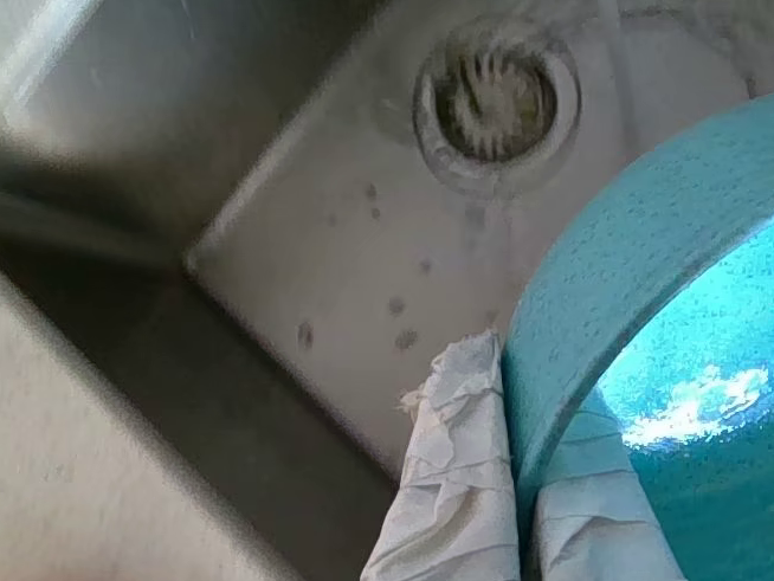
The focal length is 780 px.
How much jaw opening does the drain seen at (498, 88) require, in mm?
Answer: roughly 110 mm
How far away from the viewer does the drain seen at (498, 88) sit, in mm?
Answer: roughly 514 mm
